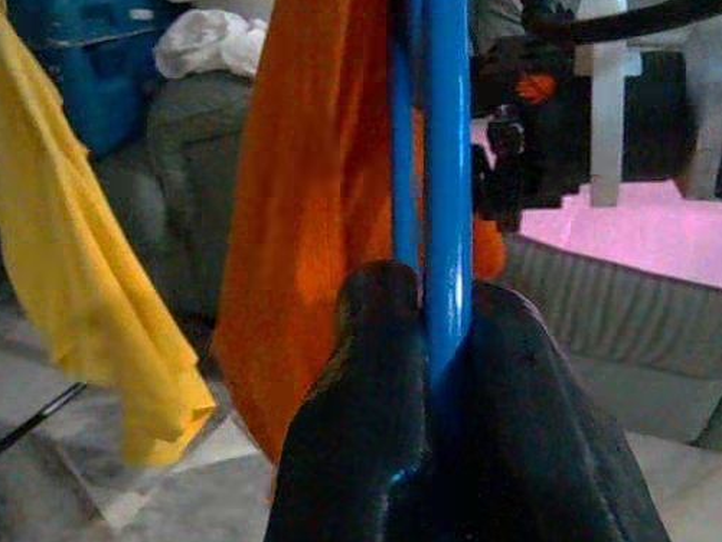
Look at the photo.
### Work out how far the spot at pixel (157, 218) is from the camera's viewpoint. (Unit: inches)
I'd estimate 40 in.

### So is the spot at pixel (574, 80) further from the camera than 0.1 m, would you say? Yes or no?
yes

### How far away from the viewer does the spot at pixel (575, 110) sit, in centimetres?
Somewhere near 20 cm.

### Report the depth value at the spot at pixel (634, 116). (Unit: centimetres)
Close to 19 cm.

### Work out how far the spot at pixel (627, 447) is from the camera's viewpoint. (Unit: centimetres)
6 cm.

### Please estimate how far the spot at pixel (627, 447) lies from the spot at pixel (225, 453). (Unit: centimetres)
It comes to 98 cm.

